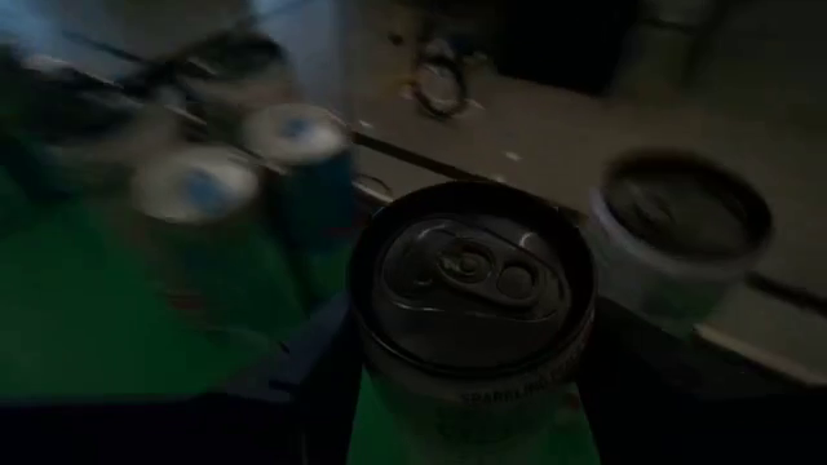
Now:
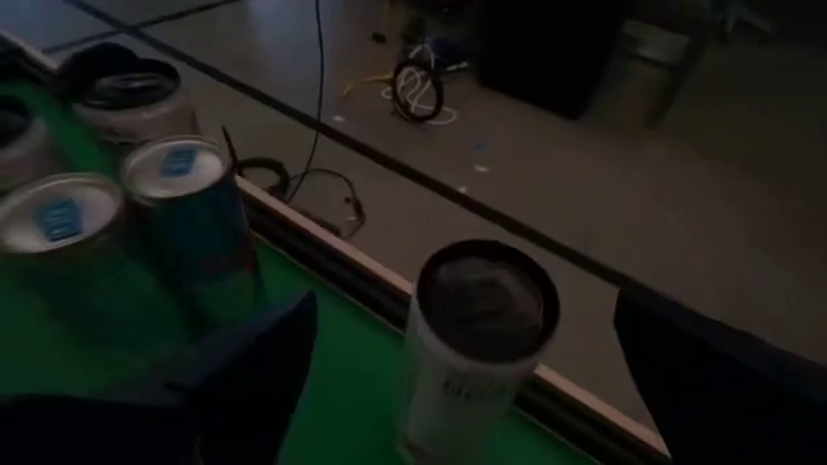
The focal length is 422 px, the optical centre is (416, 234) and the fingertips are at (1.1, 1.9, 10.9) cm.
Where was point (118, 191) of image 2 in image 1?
[249, 161]
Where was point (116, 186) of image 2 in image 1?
[246, 157]
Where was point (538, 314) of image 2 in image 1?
[739, 224]
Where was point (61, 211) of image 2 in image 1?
[203, 183]
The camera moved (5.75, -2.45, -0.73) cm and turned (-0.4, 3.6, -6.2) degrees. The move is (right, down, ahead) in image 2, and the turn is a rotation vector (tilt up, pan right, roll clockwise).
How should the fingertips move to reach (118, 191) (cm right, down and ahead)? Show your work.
In image 1: (249, 161)
Lens distortion: small
Without the rotation = (249, 161) rotated by (0.4, -3.6, 6.2) degrees = (227, 136)
Shift in x = 227 − 118 = 109 px
Pixels from centre = 227 − 416 = -189 px
Depth = (focal length × move right − pixels from centre × move ahead) ÷ shift = (422 × 5.75 − (-189) × (-0.73)) ÷ 109 = (2426.5 − 137.97) ÷ 109 = 2288.53 ÷ 109 = 21.0 cm
Right of the camera ≈ -15.1 cm
Down from the camera ≈ -2.2 cm
Offset = (right, down, depth) − fingertips = (-15.1, -2.2, 21.0) − (1.1, 1.9, 10.9) = (-16.2, -4.1, 10.1) cm
If I closed now, would that point be between the fingertips? no
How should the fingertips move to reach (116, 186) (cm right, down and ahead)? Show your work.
In image 1: (246, 157)
Lens distortion: small
Without the rotation = (246, 157) rotated by (0.4, -3.6, 6.2) degrees = (224, 132)
Shift in x = 224 − 116 = 108 px
Pixels from centre = 224 − 416 = -192 px
Depth = (focal length × move right − pixels from centre × move ahead) ÷ shift = (422 × 5.75 − (-192) × (-0.73)) ÷ 108 = (2426.5 − 140.16) ÷ 108 = 2286.34 ÷ 108 = 21.2 cm
Right of the camera ≈ -15.3 cm
Down from the camera ≈ -2.4 cm
Offset = (right, down, depth) − fingertips = (-15.3, -2.4, 21.2) − (1.1, 1.9, 10.9) = (-16.4, -4.3, 10.3) cm
If I closed now, would that point be between the fingertips? no
